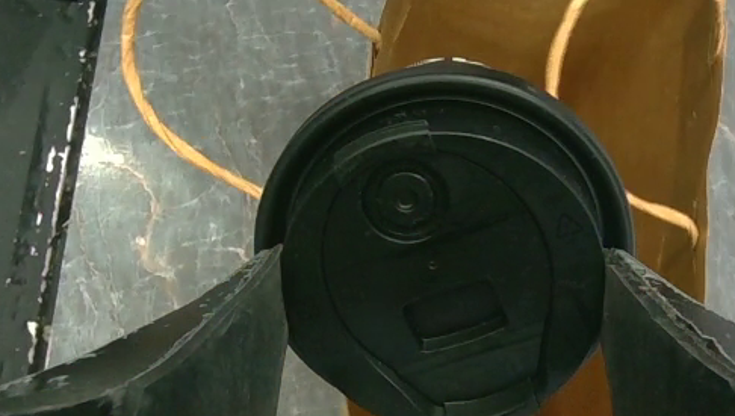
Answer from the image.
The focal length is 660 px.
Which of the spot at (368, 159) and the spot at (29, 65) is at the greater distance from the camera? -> the spot at (29, 65)
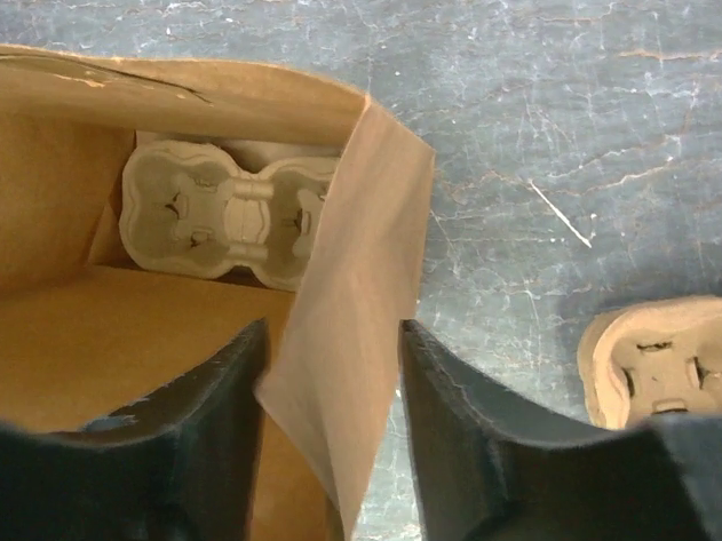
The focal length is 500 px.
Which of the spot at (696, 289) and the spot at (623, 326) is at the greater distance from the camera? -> the spot at (696, 289)
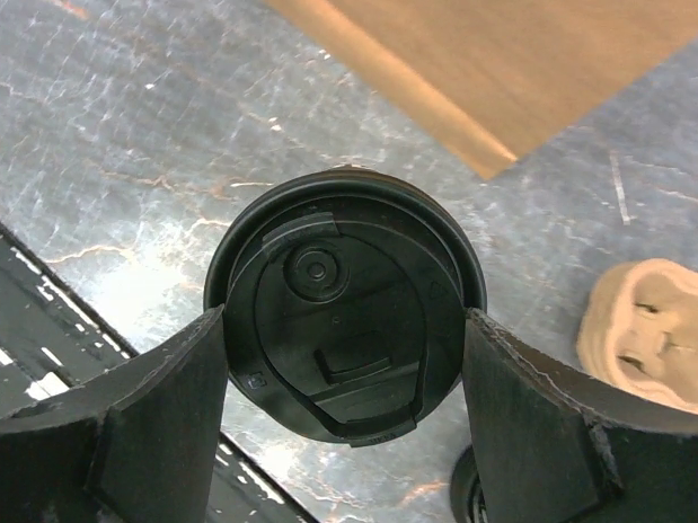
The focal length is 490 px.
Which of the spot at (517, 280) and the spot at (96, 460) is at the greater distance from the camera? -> the spot at (517, 280)
